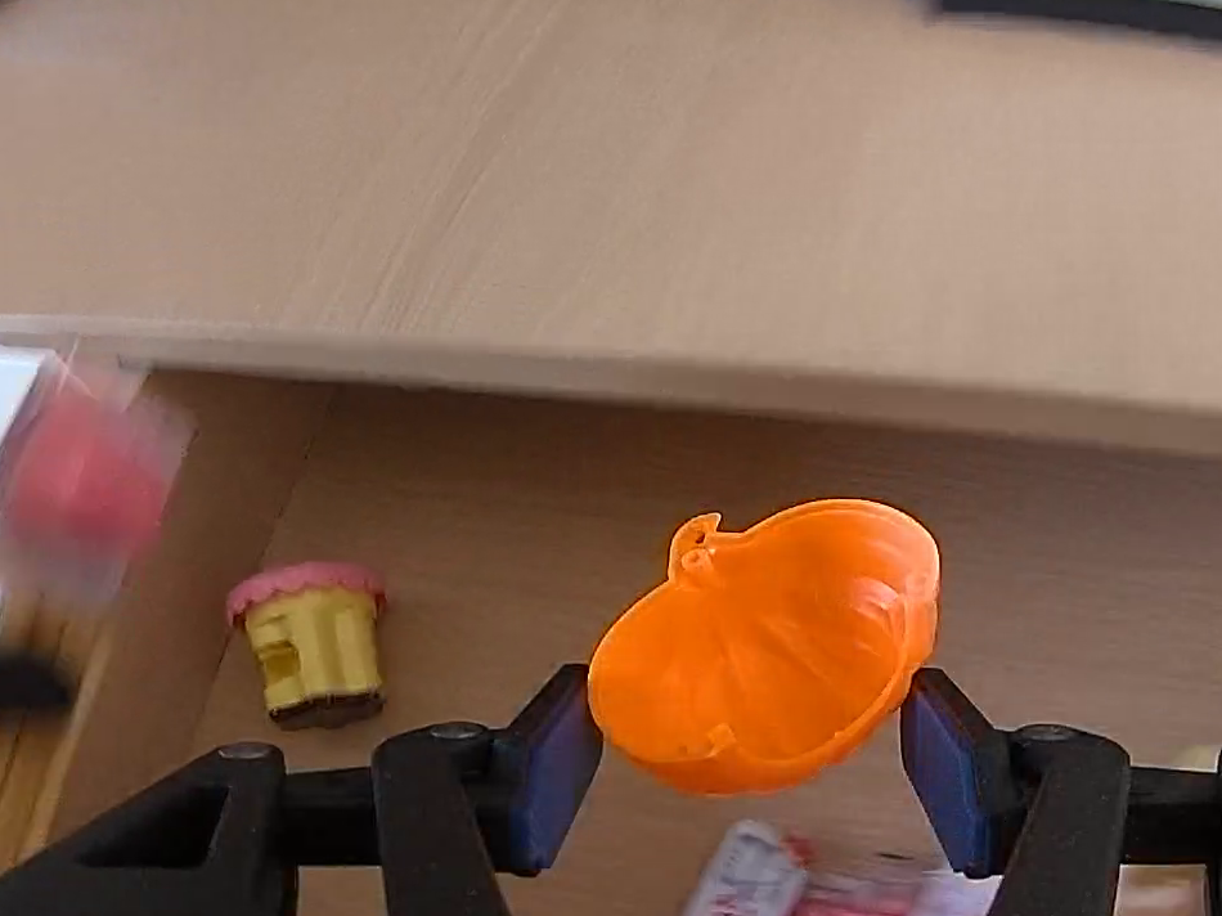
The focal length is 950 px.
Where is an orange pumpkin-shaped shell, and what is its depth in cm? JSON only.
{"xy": [768, 642], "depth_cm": 13.0}
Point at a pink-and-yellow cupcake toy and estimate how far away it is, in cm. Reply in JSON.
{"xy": [311, 642], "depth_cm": 30.3}
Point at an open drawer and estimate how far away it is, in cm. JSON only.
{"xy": [479, 520], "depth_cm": 34.6}
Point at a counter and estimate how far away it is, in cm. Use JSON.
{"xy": [674, 106], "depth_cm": 27.5}
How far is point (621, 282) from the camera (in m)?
0.24
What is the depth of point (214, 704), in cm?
32.0
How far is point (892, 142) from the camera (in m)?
0.26
